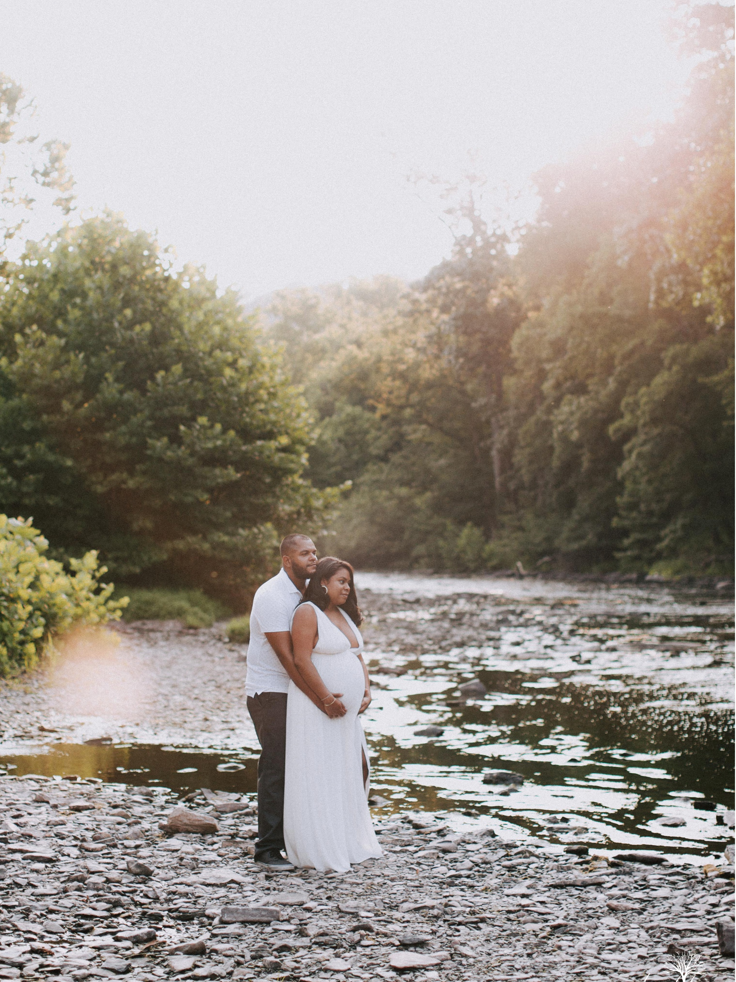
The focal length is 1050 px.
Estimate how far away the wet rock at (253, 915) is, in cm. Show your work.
Edge pixels: (219, 914), (280, 914)
Real span ≈ 32.5 cm
Span in the image = 280 - 219 = 61 px
Distance from the camera = focal length * real span / span in the image = 1050 * 32.5 / 61 = 559.4 cm
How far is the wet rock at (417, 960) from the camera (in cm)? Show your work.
Edge pixels: (388, 961), (440, 958)
Real span ≈ 25.0 cm
Span in the image = sqrt((440 - 388)^2 + (961 - 958)^2) = 52 px
Distance from the camera = focal length * real span / span in the image = 1050 * 25.0 / 52 = 504.8 cm
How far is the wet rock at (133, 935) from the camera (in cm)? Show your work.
Edge pixels: (115, 937), (157, 935)
Real span ≈ 21.0 cm
Span in the image = sqrt((157 - 115)^2 + (937 - 935)^2) = 42 px
Distance from the camera = focal length * real span / span in the image = 1050 * 21.0 / 42 = 525.0 cm
